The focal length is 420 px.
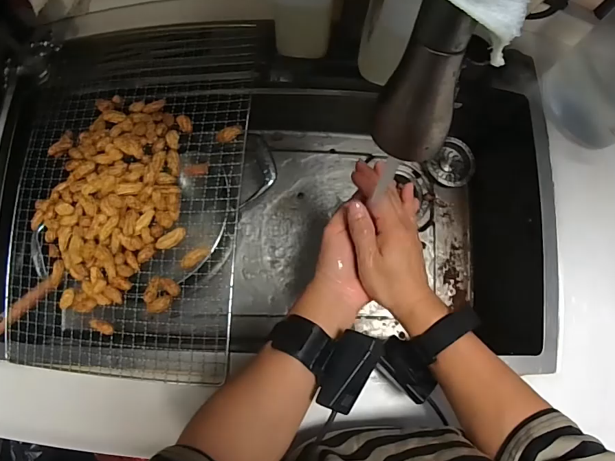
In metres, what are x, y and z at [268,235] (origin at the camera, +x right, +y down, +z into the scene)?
(-0.060, 0.007, 0.656)

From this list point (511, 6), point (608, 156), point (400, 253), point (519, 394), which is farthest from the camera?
point (608, 156)

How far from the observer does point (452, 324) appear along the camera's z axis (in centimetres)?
34.6

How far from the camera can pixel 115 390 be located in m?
0.413

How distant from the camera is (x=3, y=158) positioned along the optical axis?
1.527 feet

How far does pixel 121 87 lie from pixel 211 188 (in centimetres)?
19.8

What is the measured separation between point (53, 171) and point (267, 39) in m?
0.310

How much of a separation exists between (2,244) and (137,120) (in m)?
0.233

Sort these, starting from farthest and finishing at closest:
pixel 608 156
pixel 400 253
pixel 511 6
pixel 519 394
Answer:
pixel 608 156, pixel 400 253, pixel 519 394, pixel 511 6

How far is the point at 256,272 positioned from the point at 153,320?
0.746 ft

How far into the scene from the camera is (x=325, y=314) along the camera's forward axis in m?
0.375

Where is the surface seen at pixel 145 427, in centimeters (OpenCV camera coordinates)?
(-18.5, 21.2, 41.0)

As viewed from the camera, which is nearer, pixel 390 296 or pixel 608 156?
pixel 390 296

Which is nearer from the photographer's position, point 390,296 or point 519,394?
point 519,394

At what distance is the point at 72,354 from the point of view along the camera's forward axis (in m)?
0.418

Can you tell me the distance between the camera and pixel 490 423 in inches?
11.54

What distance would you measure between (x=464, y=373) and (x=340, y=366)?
0.105m

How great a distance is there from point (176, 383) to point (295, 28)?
41.6 cm

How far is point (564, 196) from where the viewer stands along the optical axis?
0.483m

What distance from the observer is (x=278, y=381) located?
1.073 feet

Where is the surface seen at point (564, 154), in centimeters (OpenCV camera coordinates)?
(34.1, -12.0, 49.2)

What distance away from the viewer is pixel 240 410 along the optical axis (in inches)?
12.07

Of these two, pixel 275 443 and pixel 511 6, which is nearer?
pixel 511 6
